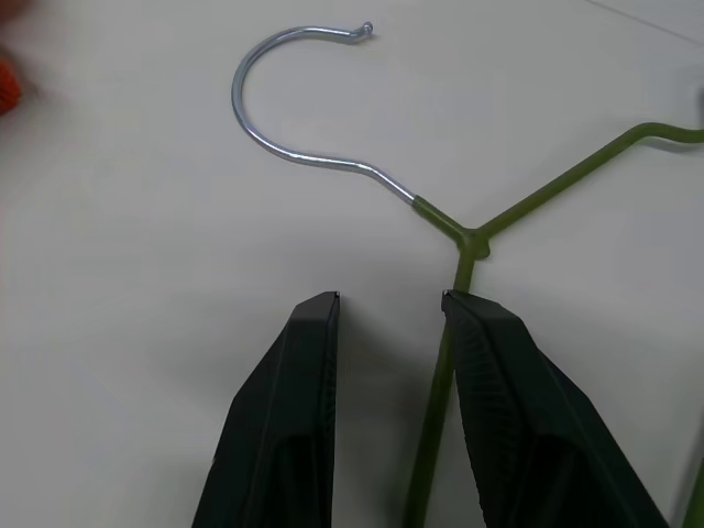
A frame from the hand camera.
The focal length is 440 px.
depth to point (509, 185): 5.0 inches
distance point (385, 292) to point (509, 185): 2.0 inches
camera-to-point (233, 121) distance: 5.1 inches
